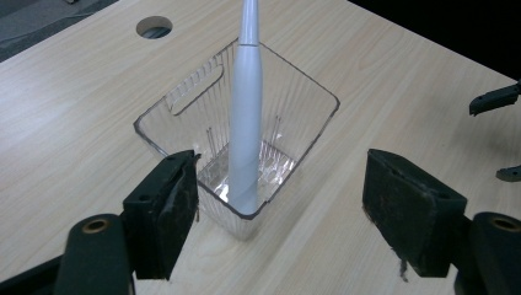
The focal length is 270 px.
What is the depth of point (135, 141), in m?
0.281
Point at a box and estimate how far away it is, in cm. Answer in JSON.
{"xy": [186, 103], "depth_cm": 18.7}
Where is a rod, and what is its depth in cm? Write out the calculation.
Pixel: (246, 123)
Edge pixels: (230, 106), (261, 107)
Apparent span = sqrt((261 - 230)^2 + (107 - 106)^2) = 31 px
Physical span ≈ 2.3 cm
Depth = focal length * physical span / apparent span = 270 * 2.3 / 31 = 20.0 cm
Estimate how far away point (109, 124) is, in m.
0.288
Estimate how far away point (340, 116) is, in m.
0.319
